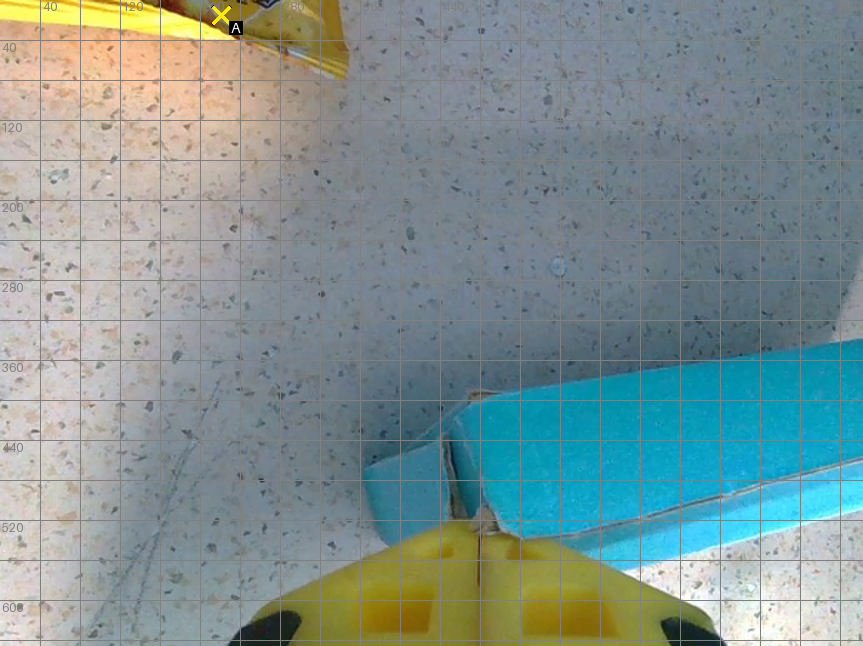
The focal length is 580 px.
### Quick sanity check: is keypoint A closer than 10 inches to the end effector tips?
Yep.

